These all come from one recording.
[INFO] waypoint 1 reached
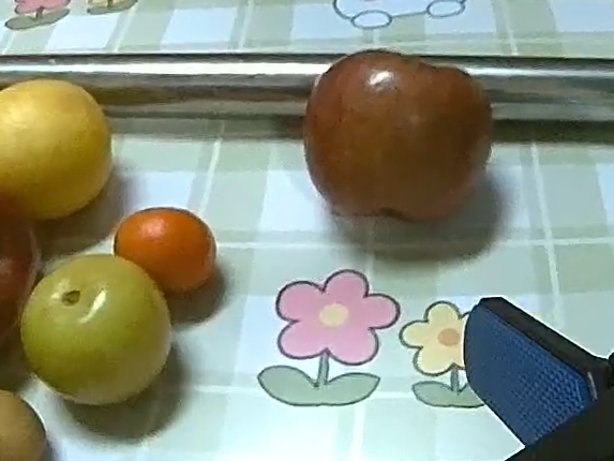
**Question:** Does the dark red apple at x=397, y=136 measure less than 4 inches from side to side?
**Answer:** yes

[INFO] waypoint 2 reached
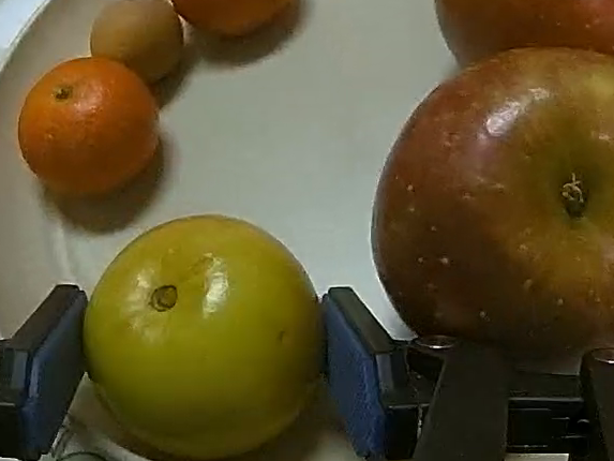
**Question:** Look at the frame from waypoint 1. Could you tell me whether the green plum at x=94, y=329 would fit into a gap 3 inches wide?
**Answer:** yes

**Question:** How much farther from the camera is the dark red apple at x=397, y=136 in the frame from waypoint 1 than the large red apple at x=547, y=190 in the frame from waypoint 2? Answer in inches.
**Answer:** 5

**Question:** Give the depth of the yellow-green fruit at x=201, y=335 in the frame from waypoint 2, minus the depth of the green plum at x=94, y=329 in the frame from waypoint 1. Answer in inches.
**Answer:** -4

